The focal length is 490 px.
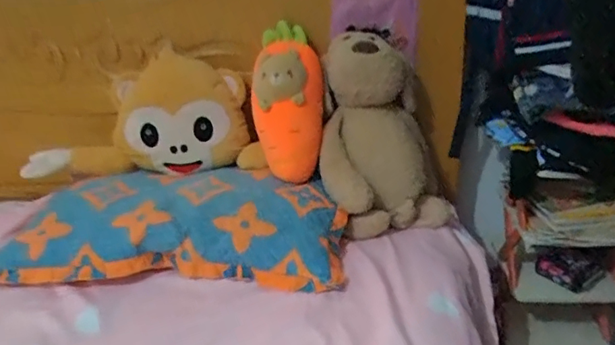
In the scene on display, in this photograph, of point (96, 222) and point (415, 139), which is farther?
point (415, 139)

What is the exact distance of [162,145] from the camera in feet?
3.67

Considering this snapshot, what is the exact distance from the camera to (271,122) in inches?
40.92

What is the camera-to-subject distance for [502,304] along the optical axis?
3.954 ft

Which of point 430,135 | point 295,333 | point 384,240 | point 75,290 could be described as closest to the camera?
point 295,333

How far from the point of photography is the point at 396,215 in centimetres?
106.3

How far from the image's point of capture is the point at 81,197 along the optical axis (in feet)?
3.32

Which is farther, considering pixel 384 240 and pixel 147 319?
pixel 384 240

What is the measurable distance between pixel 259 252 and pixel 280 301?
10.6cm

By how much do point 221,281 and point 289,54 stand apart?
540mm

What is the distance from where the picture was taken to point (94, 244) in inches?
37.02

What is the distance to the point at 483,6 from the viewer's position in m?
1.11

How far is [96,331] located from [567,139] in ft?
3.22

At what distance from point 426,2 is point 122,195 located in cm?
79.3

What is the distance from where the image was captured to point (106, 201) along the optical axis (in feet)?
3.38

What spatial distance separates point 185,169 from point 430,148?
569 mm

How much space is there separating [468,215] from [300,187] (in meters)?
0.58

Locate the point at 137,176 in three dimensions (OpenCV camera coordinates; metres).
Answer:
(-0.397, 0.009, 1.156)

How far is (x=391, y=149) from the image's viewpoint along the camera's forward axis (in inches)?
41.11

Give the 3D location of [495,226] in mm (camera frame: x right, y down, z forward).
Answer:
(536, 153, 1407)

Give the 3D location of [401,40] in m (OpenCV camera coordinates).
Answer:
(0.208, -0.293, 1.093)

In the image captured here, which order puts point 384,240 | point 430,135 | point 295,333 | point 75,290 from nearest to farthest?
point 295,333 < point 75,290 < point 384,240 < point 430,135

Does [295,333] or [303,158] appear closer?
[295,333]
